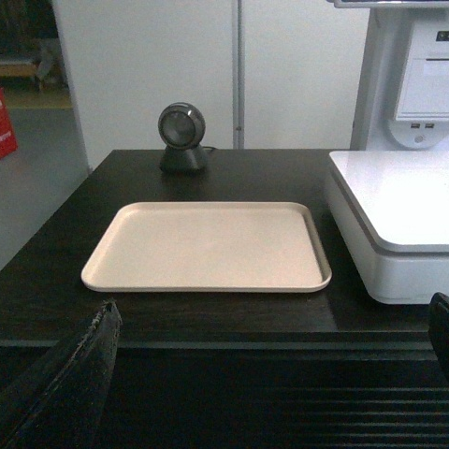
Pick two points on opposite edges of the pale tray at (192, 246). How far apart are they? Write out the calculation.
True size ≈ 30.1 cm
Endpoints: (96, 246), (321, 246)
Apparent size = 321 − 96 = 225 px
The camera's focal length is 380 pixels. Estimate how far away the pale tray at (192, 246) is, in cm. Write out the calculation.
Depth = focal length × true size / apparent size = 380 × 30.1 / 225 = 50.8 cm
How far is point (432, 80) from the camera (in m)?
0.581
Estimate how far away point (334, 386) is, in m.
0.406
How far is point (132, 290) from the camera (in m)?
0.434
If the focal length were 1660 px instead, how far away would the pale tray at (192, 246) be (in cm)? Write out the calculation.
Depth = focal length × true size / apparent size = 1660 × 30.1 / 225 = 222.1 cm
